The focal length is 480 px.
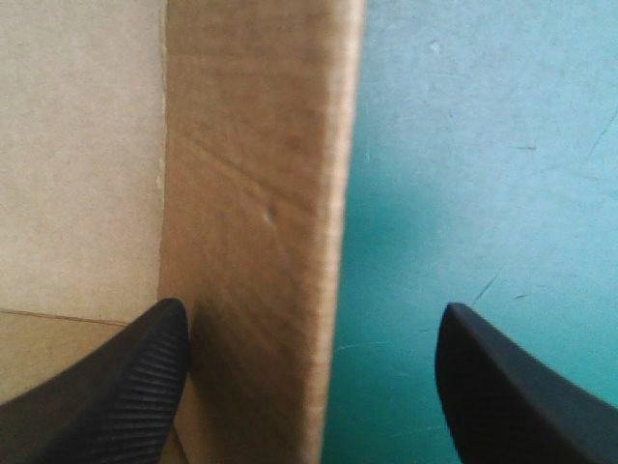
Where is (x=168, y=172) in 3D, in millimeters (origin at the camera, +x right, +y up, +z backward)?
(-43, 11, -146)

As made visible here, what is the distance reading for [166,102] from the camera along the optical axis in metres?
0.142

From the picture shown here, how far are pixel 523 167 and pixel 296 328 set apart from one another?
118 millimetres

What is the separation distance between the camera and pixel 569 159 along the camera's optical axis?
16.6 centimetres

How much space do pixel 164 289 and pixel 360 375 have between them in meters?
0.081

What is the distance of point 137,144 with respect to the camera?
0.483ft

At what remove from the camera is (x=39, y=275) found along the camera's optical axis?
0.159 m

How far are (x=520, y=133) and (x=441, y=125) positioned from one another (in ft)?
0.089

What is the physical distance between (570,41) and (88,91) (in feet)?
0.505

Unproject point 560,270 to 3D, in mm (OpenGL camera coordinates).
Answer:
(91, -22, -173)

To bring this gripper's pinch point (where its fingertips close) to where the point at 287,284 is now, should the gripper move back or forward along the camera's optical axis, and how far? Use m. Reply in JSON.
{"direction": "back", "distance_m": 0.036}

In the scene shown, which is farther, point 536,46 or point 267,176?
point 536,46

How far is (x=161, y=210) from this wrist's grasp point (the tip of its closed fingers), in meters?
0.066

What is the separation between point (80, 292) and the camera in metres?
0.160

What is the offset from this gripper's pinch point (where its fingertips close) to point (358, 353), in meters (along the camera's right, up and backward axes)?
(0.018, -0.022, -0.059)

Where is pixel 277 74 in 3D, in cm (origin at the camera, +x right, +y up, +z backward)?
(-0.5, 2.4, -8.5)

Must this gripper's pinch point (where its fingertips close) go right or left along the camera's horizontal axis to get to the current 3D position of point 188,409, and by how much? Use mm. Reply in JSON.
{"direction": "left", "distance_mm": 35}

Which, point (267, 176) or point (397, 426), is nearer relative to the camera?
point (267, 176)

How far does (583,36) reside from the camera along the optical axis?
0.158 m

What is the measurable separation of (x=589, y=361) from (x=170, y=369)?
15.5cm

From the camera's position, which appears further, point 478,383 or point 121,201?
point 121,201

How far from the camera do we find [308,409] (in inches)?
3.38

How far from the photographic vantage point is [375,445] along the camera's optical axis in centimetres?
18.9

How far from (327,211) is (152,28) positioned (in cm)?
9.4

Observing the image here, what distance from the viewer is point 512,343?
0.098 m
